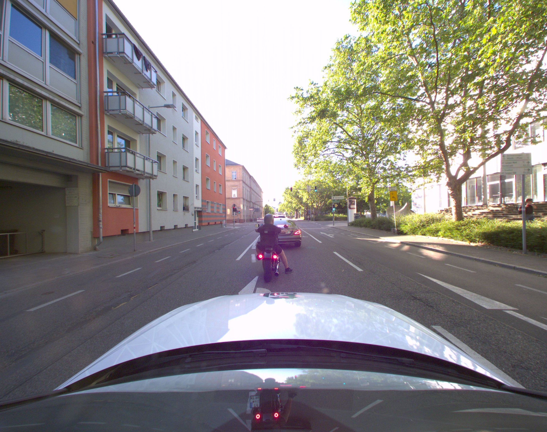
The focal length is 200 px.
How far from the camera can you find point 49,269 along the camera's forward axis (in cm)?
644

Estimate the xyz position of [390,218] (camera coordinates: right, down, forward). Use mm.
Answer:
(9142, 299, 16459)

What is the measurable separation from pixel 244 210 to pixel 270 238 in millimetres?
47082

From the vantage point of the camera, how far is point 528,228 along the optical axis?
25.7ft

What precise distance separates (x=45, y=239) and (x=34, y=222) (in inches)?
35.9

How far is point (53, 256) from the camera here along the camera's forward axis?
8.22 meters

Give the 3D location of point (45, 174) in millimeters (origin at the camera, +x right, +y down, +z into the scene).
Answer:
(-9172, -1563, 8083)

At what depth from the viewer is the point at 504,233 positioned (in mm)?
8234

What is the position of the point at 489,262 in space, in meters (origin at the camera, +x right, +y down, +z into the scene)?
(6.85, 1.54, 6.61)

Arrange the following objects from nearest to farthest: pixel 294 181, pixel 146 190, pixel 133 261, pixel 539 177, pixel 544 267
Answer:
1. pixel 544 267
2. pixel 133 261
3. pixel 146 190
4. pixel 539 177
5. pixel 294 181

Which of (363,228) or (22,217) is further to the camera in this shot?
(363,228)

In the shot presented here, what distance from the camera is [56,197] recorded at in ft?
29.8

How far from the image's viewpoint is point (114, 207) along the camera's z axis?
1053cm

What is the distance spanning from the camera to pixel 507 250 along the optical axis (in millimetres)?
7675

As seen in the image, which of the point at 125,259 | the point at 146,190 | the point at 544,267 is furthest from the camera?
the point at 146,190

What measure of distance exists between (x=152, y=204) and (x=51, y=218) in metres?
4.99

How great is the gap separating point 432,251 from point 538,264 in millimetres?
3024

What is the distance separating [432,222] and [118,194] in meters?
18.8

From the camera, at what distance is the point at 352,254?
313 inches

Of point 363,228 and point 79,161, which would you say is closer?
point 79,161

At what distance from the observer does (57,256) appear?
8.12 metres

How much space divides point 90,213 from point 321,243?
36.4ft

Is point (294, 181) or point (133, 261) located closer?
point (133, 261)
